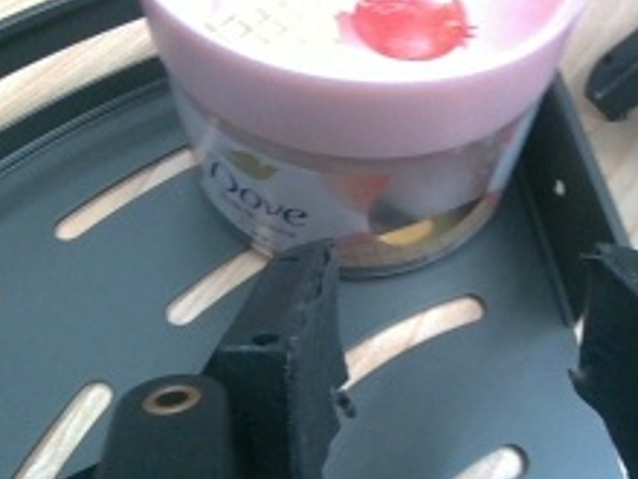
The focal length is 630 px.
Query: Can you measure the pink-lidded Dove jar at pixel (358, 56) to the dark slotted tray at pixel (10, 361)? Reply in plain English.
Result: Estimated: 4.4 in.
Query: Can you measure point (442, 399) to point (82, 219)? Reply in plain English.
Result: Estimated: 4.2 in.
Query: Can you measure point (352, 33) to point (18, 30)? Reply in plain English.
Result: Estimated: 3.8 in.
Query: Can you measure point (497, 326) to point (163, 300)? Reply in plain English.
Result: Estimated: 3.4 in.
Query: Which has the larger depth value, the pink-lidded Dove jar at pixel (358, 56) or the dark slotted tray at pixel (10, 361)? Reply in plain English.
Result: I'd go with the dark slotted tray.
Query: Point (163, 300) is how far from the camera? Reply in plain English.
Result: Maybe 6.6 in.
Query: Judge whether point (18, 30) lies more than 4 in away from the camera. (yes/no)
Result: yes
